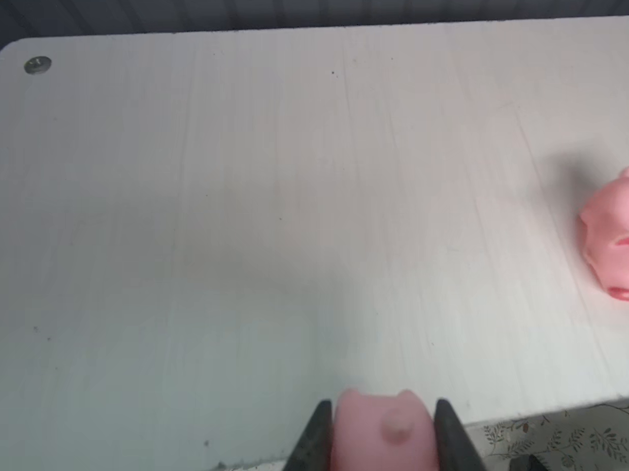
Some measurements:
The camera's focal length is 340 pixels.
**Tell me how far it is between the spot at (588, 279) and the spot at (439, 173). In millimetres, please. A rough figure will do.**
Looks like 79 millimeters.

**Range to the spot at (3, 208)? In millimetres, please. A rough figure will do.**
Its depth is about 173 millimeters.

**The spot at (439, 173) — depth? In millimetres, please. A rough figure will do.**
155 millimeters or so.

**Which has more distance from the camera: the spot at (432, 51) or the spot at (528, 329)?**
The spot at (432, 51) is further.

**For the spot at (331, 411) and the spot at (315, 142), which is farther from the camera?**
the spot at (315, 142)

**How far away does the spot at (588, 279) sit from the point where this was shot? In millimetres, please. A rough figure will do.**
It's 128 millimeters away.

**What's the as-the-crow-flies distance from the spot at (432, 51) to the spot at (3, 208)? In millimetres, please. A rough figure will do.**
About 214 millimeters, straight-line.

